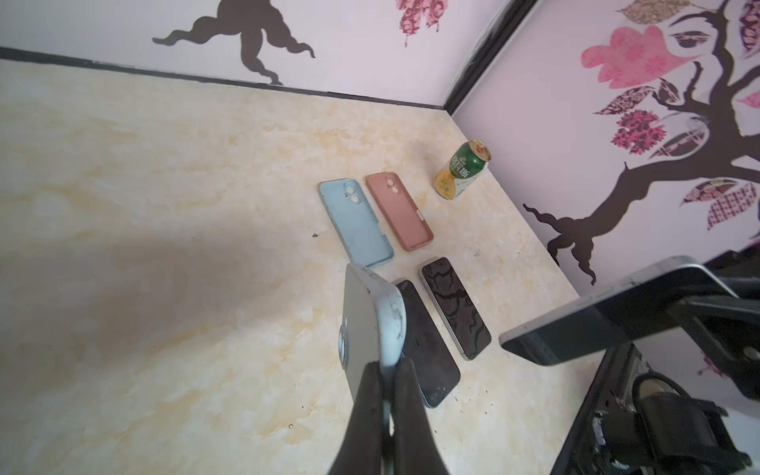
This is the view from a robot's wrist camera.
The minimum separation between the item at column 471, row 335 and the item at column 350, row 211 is 5cm.
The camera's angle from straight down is 43 deg.
